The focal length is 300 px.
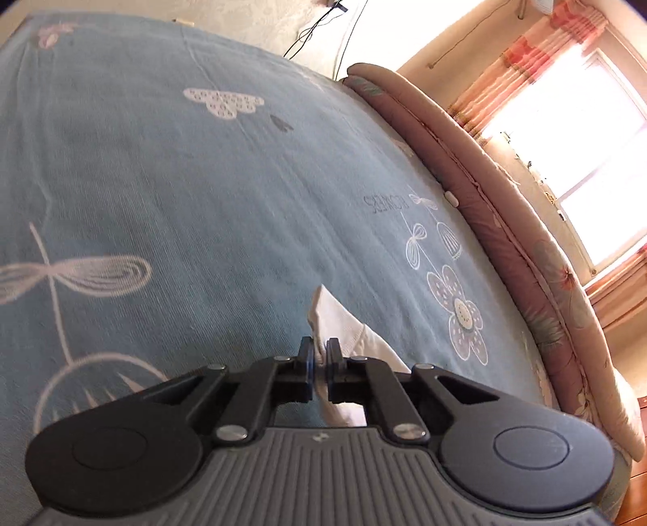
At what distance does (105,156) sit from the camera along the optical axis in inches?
6.99

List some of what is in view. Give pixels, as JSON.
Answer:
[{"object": "mostly hidden white cloth", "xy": [335, 319]}]

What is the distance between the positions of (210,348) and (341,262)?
16.2 cm

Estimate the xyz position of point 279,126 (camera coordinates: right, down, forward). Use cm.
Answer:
(-5.5, -19.8, 37.0)

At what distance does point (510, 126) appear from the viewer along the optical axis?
186.8 cm

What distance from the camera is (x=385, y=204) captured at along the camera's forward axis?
43.9cm

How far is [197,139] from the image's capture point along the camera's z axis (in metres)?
0.26

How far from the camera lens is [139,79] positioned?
0.24m

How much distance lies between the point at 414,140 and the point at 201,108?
28.67 inches

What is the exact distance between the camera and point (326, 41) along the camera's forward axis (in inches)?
46.27

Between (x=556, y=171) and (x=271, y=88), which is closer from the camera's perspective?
(x=271, y=88)

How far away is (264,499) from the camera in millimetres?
39

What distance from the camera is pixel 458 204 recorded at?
30.96 inches

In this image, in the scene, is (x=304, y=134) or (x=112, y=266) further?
(x=304, y=134)

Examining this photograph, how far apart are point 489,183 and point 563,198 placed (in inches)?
68.91

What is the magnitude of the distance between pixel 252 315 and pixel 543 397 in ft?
2.44

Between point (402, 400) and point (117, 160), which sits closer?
point (402, 400)

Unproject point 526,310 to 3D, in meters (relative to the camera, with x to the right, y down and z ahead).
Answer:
(0.596, 0.109, 0.718)
